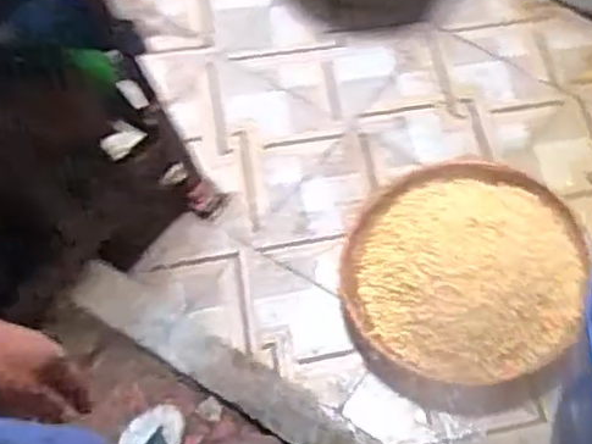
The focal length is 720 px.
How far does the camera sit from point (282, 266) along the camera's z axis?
66.21 inches

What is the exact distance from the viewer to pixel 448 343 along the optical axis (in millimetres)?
1440

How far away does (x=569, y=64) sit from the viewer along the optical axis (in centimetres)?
187.8

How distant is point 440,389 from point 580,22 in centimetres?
115.9

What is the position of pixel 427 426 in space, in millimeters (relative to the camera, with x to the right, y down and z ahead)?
(264, 415, 1424)

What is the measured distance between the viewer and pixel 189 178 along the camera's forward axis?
1749 millimetres

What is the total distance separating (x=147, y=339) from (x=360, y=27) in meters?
1.042

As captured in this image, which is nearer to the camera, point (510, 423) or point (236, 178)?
point (510, 423)

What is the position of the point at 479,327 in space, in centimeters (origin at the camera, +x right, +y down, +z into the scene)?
(36.7, 21.2, 141.8)

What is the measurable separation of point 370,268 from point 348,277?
2.38 inches

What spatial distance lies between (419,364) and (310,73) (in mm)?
836

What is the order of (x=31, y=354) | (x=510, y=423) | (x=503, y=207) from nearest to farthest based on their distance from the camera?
(x=31, y=354), (x=510, y=423), (x=503, y=207)

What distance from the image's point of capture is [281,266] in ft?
5.520

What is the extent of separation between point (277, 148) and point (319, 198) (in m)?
0.184

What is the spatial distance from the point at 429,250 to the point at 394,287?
0.352 ft

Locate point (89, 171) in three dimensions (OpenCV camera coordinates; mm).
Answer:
(-386, -92, 1568)

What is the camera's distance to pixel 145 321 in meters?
1.470

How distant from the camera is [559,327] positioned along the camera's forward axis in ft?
4.674

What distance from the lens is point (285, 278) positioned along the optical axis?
1673 mm

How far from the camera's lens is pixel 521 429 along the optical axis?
1.383 m

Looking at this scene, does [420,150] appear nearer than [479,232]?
No

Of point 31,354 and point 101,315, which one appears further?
point 101,315

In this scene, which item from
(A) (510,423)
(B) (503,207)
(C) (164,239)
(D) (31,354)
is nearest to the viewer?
(D) (31,354)
